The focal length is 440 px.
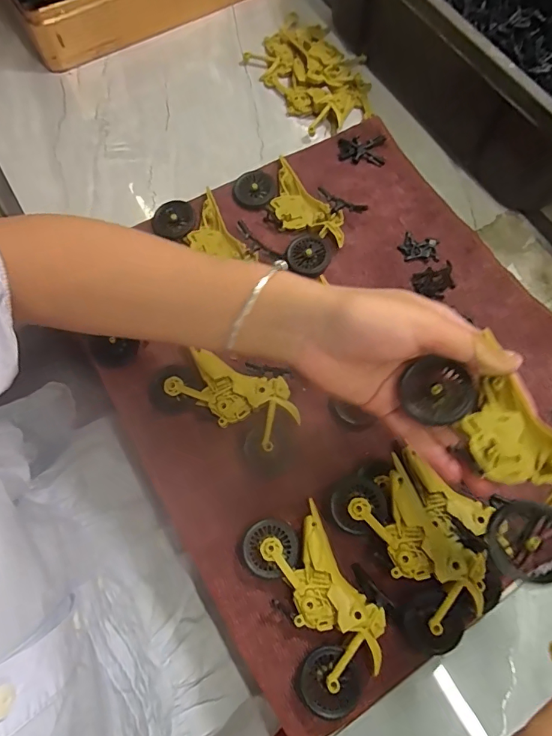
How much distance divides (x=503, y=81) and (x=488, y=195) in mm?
100

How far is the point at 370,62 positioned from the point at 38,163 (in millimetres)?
350

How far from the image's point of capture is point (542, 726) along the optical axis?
0.16m

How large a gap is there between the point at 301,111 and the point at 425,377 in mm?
332

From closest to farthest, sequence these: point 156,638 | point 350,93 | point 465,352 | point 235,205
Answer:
point 465,352
point 156,638
point 235,205
point 350,93

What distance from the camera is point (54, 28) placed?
0.41 m

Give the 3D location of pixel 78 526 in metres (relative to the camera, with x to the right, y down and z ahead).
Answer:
(-0.153, 0.123, 0.340)

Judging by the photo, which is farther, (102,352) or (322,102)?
(322,102)

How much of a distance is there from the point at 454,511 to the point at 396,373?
0.12 metres

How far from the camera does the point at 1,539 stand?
207mm

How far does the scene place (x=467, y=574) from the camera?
0.27 meters

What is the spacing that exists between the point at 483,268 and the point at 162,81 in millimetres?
370

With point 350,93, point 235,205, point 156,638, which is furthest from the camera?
point 350,93

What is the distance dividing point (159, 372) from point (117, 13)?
0.37 meters

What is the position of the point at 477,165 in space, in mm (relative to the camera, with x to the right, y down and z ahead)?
(184, -184, 400)

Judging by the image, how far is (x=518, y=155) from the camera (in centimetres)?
37.6

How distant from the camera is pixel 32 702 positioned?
0.18m

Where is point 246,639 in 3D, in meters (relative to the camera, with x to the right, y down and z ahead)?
(-0.019, 0.175, 0.281)

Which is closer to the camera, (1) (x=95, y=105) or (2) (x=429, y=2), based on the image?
(2) (x=429, y=2)

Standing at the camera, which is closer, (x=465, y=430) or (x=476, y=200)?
(x=465, y=430)

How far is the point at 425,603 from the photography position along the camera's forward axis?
0.918ft

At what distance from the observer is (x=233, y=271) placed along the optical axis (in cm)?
23.7

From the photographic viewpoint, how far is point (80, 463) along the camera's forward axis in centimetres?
38.1
